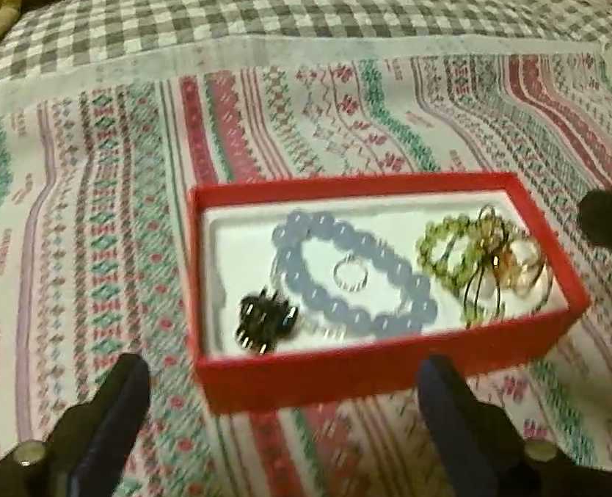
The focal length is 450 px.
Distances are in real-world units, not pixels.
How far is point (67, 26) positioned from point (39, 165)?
16.5 centimetres

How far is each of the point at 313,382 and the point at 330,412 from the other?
3.1cm

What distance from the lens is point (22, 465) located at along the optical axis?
65 millimetres

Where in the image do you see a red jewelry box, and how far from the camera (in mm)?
(377, 365), 175 mm

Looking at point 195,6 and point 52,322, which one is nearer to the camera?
point 52,322

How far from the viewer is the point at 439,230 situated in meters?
0.225

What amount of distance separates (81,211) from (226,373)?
0.536 feet

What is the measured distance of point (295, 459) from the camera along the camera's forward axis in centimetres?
18.4

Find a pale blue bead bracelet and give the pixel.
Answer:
[351, 277]

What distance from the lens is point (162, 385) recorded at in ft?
0.651

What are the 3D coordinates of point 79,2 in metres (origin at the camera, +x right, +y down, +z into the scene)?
(-0.247, -0.274, 0.401)

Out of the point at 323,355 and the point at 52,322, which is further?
the point at 52,322

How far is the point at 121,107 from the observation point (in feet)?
1.024

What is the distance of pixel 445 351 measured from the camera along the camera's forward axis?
17.8 centimetres

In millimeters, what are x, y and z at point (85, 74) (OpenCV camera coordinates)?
(-173, -139, 309)

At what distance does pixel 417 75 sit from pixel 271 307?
281 mm

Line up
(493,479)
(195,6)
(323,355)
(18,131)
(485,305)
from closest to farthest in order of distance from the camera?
(493,479)
(323,355)
(485,305)
(18,131)
(195,6)

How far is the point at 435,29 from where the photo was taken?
414 millimetres

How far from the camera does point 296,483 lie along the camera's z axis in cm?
17.7
